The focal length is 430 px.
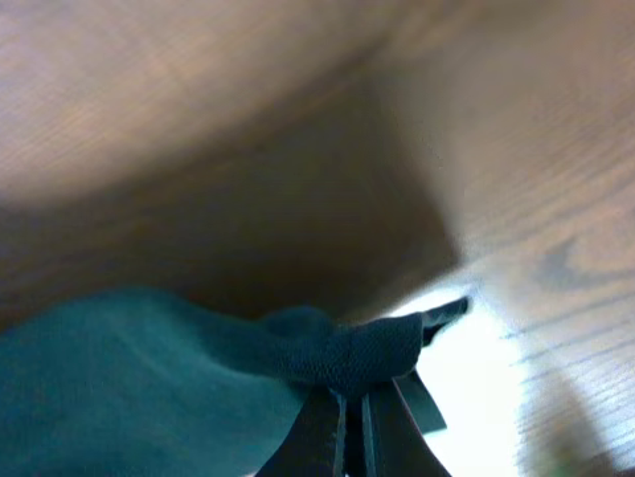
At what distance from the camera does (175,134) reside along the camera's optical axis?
0.381m

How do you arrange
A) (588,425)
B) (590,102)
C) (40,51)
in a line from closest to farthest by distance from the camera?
(590,102), (588,425), (40,51)

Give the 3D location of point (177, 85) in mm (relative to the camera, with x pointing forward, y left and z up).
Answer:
(375, 118, 130)

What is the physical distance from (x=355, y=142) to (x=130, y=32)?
21.9 centimetres

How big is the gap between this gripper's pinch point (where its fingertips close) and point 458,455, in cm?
31.2

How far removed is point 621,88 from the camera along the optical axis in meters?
0.289

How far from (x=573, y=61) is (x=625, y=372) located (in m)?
0.238

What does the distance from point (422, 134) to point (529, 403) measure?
230 mm

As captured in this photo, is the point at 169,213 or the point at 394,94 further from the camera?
the point at 169,213

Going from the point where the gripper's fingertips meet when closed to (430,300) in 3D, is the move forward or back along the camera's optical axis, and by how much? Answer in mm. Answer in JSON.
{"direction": "forward", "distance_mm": 245}

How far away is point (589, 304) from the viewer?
12.20 inches

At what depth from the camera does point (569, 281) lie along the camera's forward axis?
31.2 centimetres

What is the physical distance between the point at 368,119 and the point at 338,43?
0.213 ft

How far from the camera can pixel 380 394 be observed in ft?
0.248

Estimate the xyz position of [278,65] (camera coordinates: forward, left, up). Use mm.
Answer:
(351, 31, 140)

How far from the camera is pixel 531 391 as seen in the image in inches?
12.90

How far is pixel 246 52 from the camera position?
14.04 inches

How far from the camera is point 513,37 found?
304 mm

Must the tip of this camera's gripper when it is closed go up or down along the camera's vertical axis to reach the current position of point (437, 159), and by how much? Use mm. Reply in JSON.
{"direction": "up", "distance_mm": 96}

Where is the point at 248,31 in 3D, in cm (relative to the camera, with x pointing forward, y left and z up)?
(35.4, 5.6, 16.9)

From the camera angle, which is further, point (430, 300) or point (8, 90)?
point (8, 90)

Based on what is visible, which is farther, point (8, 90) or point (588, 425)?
point (8, 90)

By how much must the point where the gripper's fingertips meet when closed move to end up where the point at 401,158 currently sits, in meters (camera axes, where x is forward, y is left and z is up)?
(0.240, -0.059, 0.098)

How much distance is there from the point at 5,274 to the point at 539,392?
49.9 cm

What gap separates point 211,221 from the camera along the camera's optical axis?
0.381 m

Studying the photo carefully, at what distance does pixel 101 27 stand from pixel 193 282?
0.236 meters

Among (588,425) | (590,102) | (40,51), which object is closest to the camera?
(590,102)
